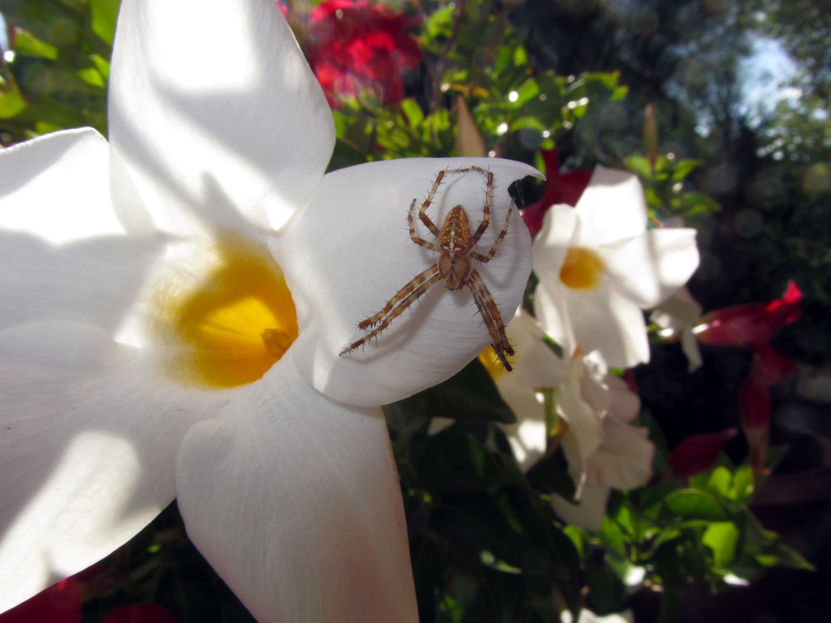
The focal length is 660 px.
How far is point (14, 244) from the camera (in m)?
0.117
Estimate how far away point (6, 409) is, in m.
0.112
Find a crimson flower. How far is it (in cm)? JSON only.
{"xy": [765, 358], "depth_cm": 23.2}
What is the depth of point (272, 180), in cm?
11.6
